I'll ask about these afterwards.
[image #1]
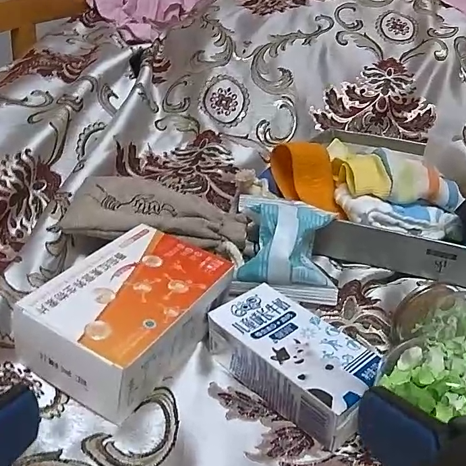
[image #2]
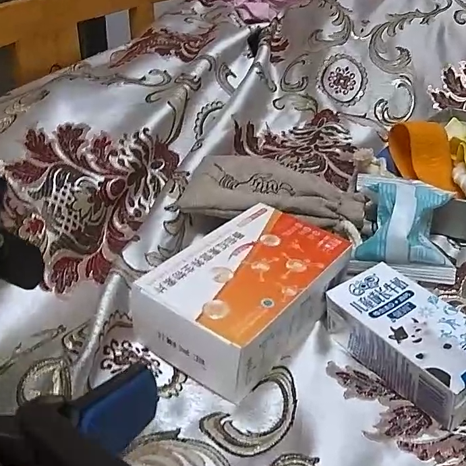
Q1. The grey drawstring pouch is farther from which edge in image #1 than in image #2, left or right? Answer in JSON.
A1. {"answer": "right"}

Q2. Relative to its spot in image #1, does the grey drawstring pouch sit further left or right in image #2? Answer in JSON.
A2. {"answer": "right"}

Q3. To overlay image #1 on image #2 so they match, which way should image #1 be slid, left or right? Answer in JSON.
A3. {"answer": "right"}

